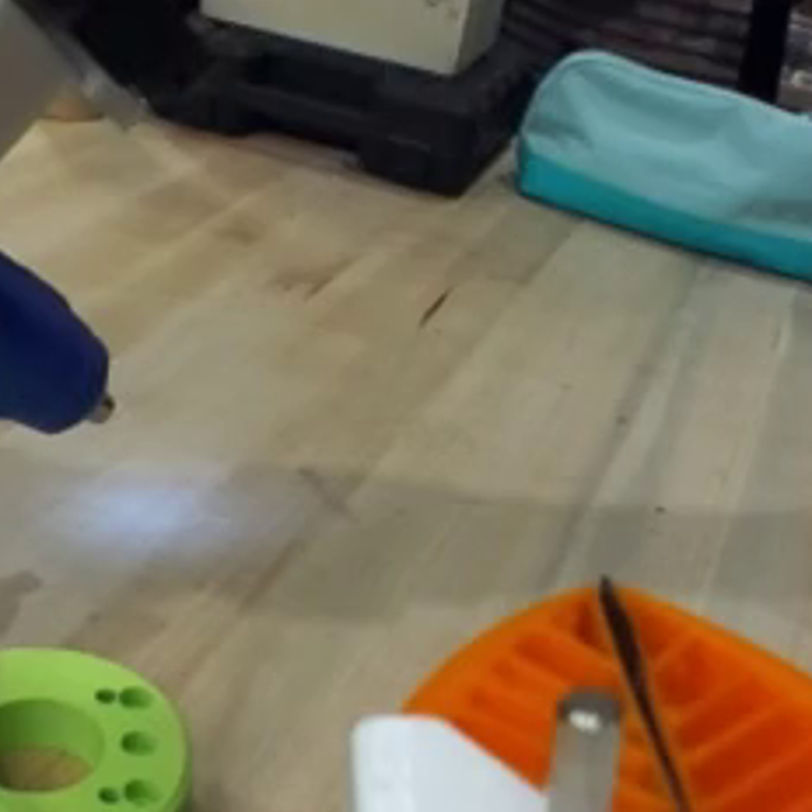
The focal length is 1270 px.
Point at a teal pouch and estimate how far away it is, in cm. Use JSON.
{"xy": [708, 162], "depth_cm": 80.1}
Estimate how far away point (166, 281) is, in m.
0.662
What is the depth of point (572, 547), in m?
0.512
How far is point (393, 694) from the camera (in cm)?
42.5
